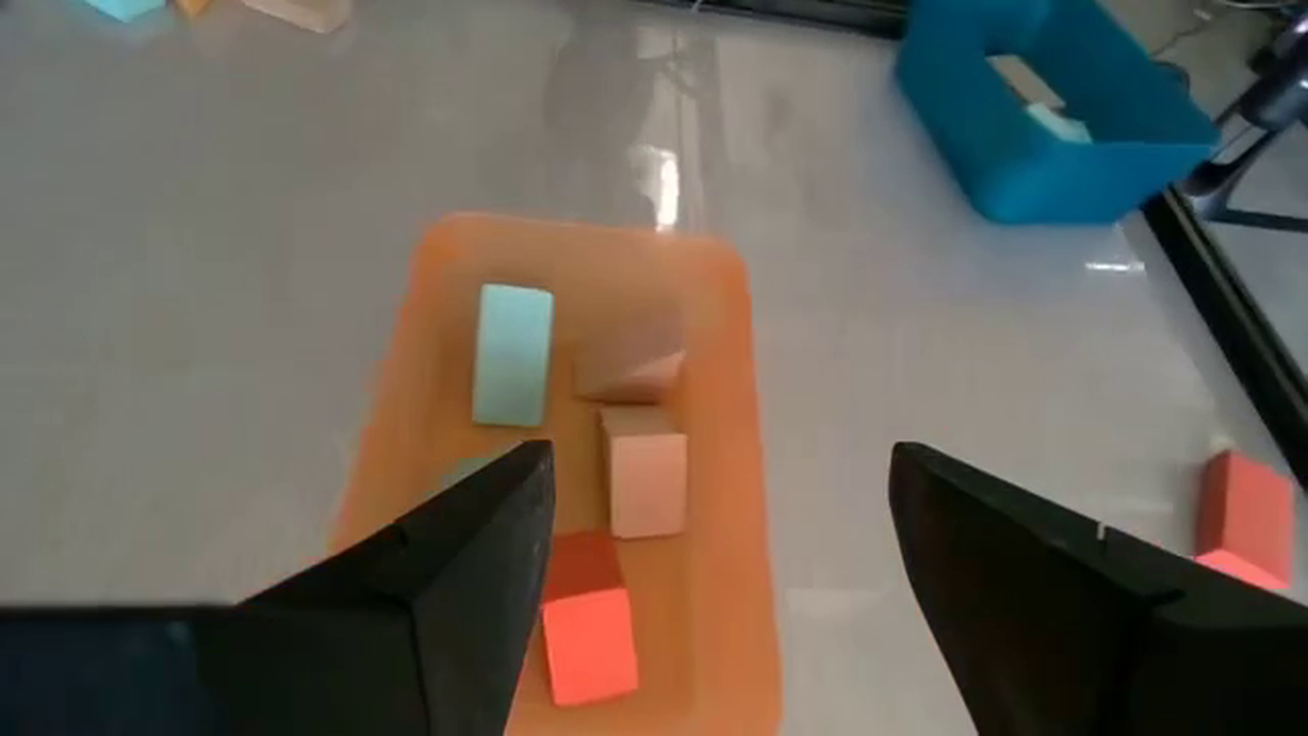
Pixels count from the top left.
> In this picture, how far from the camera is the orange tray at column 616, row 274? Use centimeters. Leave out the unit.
27.6
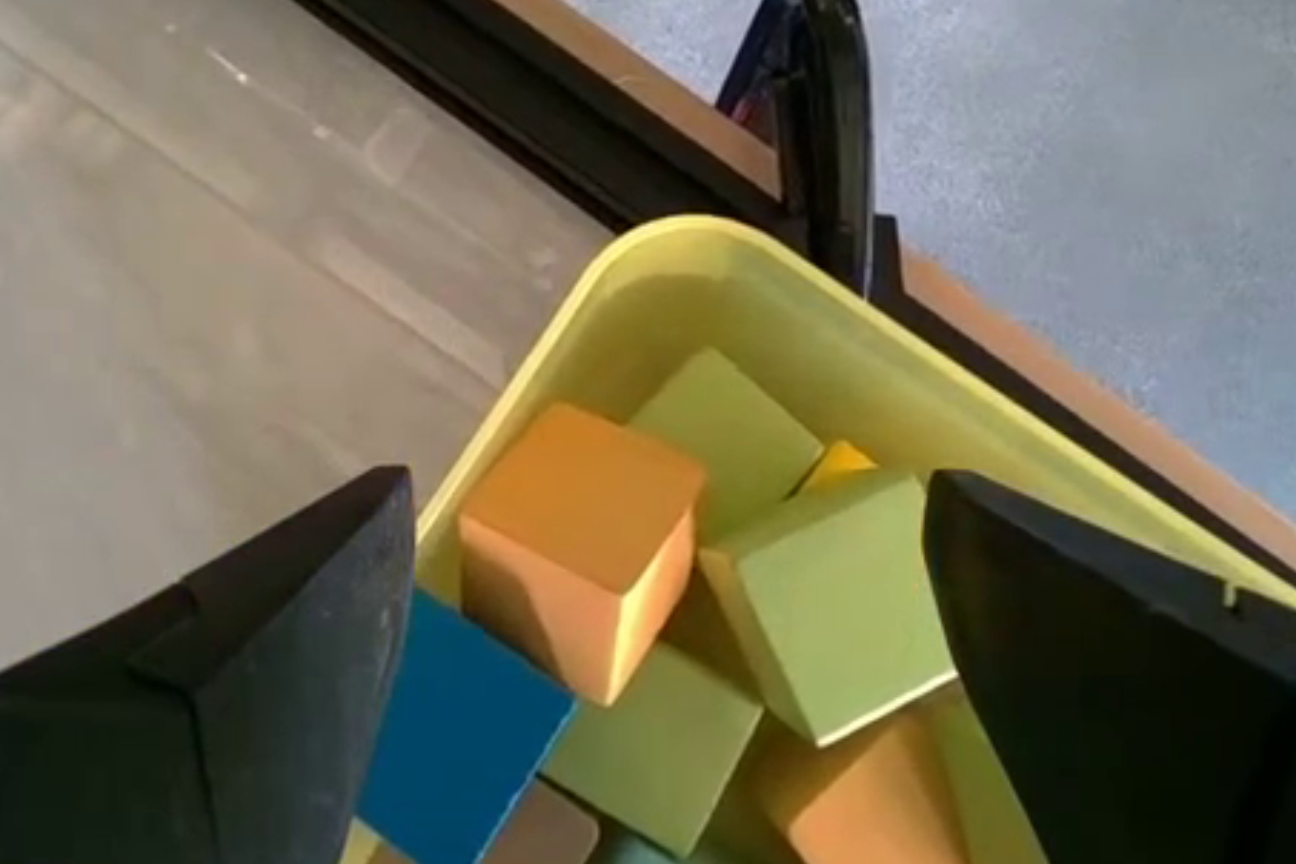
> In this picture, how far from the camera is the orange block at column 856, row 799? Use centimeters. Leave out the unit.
15.1
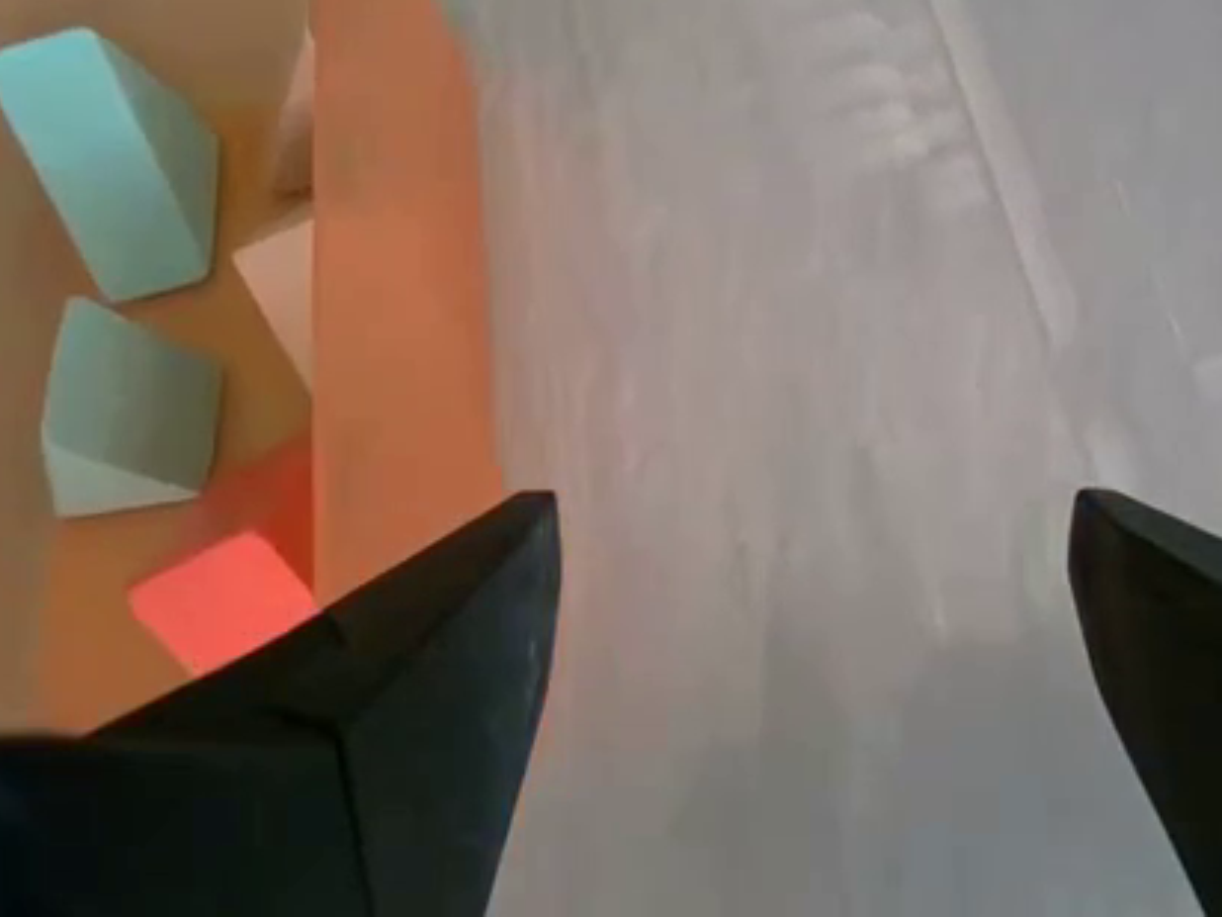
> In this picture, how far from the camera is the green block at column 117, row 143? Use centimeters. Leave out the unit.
21.2
